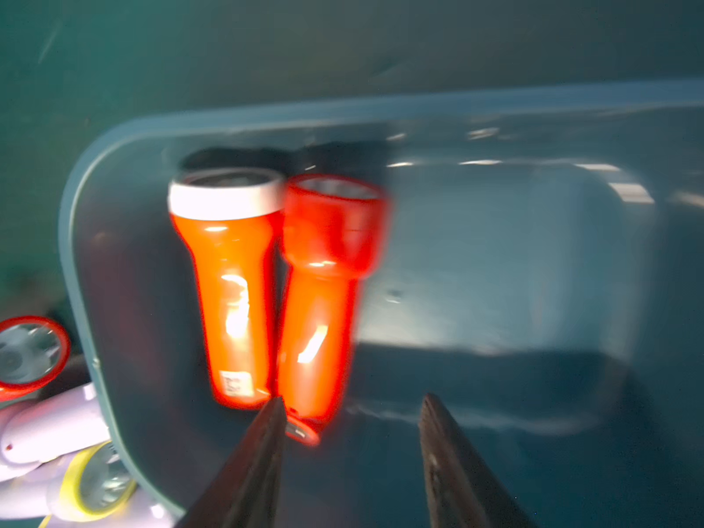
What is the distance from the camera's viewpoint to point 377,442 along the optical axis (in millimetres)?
162

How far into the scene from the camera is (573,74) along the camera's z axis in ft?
0.419

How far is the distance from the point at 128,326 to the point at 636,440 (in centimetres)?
23.6

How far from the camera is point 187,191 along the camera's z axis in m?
0.114

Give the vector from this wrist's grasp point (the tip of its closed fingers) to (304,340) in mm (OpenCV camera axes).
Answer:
(-19, -16, 39)

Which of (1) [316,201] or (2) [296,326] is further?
(2) [296,326]

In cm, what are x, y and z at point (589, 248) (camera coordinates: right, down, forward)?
(11.3, -0.7, 14.6)

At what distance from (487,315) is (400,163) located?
0.088 m

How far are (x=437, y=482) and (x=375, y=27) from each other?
16.4 cm

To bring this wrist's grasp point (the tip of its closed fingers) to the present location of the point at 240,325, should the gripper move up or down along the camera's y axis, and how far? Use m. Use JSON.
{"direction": "up", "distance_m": 0.021}

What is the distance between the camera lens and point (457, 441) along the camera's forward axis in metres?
0.076

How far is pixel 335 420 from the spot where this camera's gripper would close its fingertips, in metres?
0.085

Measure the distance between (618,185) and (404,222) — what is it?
9.5 centimetres

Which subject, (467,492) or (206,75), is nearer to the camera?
(467,492)

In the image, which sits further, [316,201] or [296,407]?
[296,407]

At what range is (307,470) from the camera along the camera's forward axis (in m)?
0.149

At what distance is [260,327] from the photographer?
143 mm

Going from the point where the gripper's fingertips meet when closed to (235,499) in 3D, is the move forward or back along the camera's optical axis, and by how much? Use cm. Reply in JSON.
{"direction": "back", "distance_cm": 3.6}

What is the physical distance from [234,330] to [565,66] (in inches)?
7.19

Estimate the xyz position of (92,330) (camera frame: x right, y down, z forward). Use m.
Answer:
(-0.101, 0.024, 0.111)

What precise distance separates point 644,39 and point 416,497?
8.13 inches

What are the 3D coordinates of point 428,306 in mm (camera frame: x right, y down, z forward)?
(42, 21, 164)

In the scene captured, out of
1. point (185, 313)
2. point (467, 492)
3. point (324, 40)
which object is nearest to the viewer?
point (467, 492)

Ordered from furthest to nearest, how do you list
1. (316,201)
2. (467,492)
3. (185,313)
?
(185,313) → (316,201) → (467,492)

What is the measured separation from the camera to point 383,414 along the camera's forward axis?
176mm

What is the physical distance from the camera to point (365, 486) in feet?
0.475

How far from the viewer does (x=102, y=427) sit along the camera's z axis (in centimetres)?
17.9
